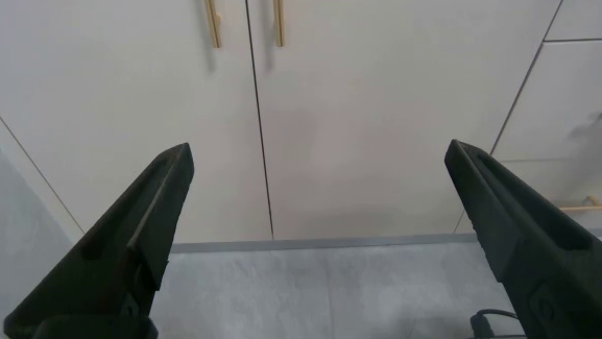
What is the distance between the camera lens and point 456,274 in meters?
0.810

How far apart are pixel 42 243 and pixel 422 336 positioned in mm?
791

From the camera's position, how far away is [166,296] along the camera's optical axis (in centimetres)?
78.3

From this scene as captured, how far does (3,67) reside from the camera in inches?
18.15

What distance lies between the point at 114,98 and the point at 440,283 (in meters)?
0.772

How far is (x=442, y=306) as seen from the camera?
756 mm

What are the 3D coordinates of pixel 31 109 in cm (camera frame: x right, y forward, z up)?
(-41.1, 50.6, 9.3)

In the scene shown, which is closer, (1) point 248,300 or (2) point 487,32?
(2) point 487,32

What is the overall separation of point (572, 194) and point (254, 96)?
0.715 m

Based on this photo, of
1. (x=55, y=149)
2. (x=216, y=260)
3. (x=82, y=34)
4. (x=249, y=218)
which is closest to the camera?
(x=82, y=34)

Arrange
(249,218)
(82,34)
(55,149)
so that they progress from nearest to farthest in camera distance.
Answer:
(82,34), (55,149), (249,218)

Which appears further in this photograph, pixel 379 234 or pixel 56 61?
pixel 379 234

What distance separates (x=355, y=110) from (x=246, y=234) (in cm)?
37.4

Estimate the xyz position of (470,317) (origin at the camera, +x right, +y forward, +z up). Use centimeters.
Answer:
(36.7, 73.6, -32.2)

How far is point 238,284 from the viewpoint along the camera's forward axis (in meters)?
0.801

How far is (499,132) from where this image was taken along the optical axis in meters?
0.597

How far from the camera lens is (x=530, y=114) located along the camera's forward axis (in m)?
0.574

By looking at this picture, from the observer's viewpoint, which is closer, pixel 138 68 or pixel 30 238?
pixel 138 68

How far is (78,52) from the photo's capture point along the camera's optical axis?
0.452 meters

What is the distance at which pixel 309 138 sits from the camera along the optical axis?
0.576 meters

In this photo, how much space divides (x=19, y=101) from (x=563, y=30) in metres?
0.799

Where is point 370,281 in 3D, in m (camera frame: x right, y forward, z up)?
(0.165, 0.804, -0.264)

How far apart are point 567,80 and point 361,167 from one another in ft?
1.148
